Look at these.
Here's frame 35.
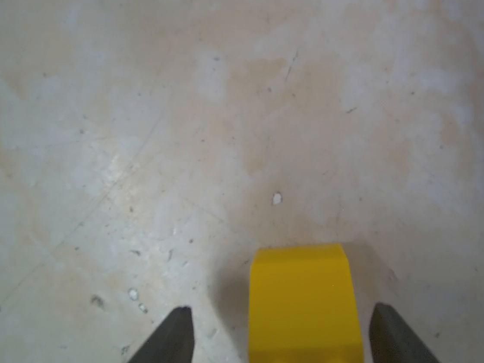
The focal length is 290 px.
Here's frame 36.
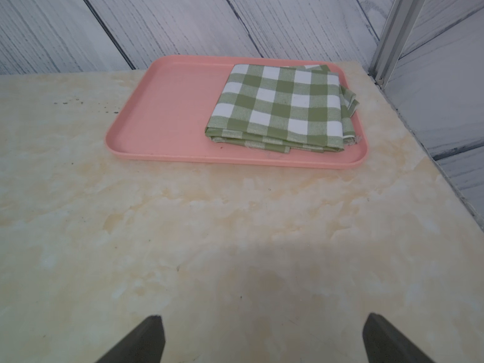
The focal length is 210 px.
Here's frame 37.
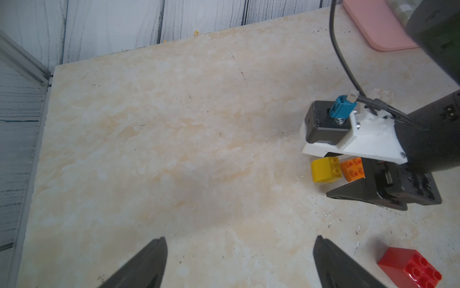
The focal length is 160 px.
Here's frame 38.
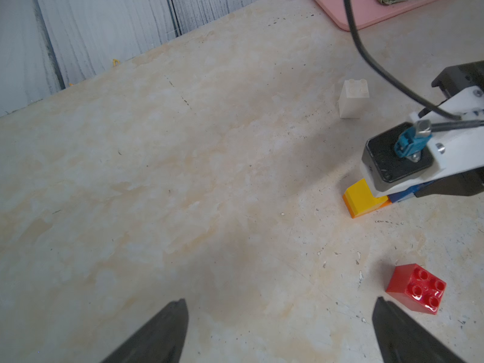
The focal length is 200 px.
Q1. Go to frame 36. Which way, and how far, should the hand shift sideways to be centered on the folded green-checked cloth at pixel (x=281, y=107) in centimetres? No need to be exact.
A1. right: 2 cm

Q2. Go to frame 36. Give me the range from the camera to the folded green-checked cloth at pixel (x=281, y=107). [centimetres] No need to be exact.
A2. 26 cm

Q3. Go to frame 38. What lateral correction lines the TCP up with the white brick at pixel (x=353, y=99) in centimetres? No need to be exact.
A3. right: 11 cm

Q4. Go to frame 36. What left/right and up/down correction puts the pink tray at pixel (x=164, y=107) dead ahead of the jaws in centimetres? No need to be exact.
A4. left: 14 cm / up: 6 cm

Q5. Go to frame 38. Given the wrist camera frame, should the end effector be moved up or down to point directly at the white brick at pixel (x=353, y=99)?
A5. up

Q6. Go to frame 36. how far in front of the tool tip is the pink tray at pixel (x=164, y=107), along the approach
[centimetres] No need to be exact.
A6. 23 cm

